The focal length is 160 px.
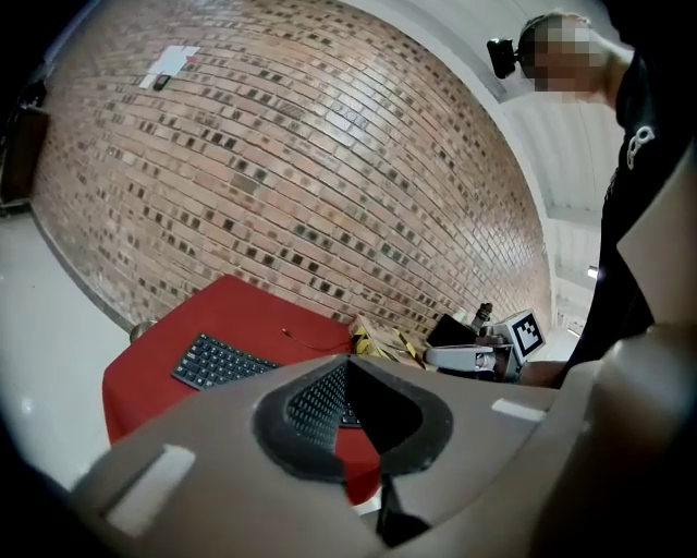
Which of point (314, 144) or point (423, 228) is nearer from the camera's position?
point (314, 144)

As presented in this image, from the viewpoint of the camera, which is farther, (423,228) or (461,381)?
(423,228)

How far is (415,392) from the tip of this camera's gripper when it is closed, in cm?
5.7

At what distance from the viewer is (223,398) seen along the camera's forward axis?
0.04m

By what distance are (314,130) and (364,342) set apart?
0.91m

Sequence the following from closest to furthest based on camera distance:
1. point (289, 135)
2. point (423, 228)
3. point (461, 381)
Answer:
point (461, 381)
point (289, 135)
point (423, 228)

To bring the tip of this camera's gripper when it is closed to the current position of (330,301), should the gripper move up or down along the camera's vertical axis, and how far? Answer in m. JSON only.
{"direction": "down", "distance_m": 0.071}

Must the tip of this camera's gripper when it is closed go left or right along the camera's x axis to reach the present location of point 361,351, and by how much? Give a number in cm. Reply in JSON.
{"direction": "right", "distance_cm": 4.8}

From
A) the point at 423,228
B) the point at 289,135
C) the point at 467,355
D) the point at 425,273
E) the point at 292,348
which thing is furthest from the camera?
the point at 425,273

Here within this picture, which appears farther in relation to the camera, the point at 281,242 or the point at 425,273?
the point at 425,273

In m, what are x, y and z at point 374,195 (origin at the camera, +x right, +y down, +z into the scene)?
(0.117, -0.355, 0.679)

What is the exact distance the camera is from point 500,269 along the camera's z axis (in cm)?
109.0

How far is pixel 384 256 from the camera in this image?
78.6 cm

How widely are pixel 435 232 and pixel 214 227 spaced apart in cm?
105.8

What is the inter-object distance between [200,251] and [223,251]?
0.11 meters

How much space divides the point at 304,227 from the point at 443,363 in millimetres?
643

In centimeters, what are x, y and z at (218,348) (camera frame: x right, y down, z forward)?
(-28.0, 15.8, 28.6)

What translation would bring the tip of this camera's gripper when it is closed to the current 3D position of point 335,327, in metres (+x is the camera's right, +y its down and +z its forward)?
(-0.062, 0.186, 0.627)

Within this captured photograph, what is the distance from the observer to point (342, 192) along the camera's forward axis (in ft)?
2.12

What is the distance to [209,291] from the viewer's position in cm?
45.6

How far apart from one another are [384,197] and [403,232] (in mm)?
192

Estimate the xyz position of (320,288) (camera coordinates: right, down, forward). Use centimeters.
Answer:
(-12.5, 5.8, 75.7)

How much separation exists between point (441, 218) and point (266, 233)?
873 mm

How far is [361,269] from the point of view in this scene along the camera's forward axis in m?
0.78

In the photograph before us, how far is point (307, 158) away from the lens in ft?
1.86

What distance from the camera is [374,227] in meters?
0.73

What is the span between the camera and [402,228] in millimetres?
760
